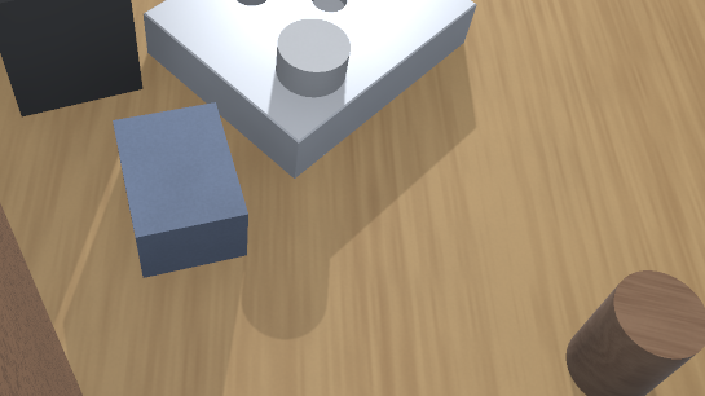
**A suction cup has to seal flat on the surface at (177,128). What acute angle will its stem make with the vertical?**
0°

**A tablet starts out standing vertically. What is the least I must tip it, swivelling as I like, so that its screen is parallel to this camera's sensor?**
56°

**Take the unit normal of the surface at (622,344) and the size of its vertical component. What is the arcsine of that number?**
0°

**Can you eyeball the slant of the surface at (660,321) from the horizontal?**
0°

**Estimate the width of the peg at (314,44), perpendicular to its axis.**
0.9 inches

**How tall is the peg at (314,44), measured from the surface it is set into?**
0.4 inches

